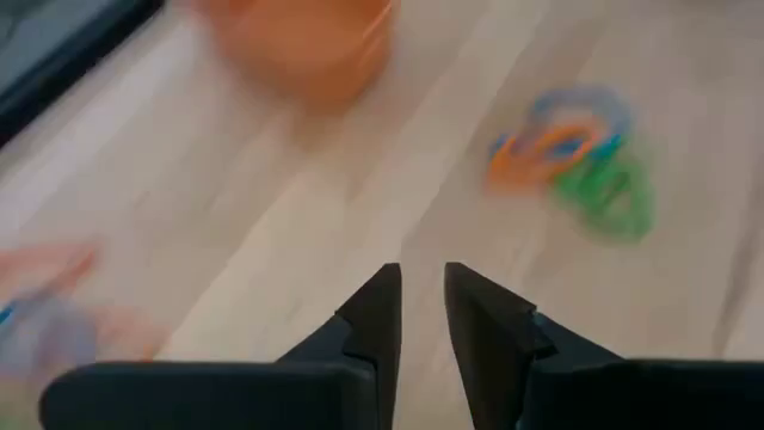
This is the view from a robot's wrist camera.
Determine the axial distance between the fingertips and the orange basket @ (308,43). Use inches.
10.1 in
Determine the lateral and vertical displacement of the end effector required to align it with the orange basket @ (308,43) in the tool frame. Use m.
0.075 m to the left, then 0.083 m up
